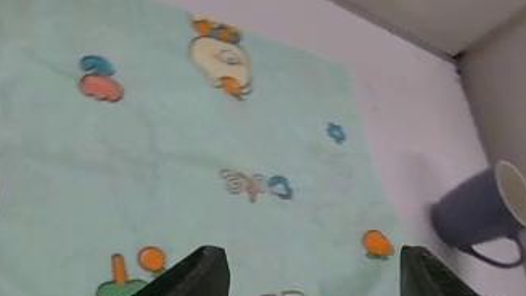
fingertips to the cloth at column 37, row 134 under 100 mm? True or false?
false

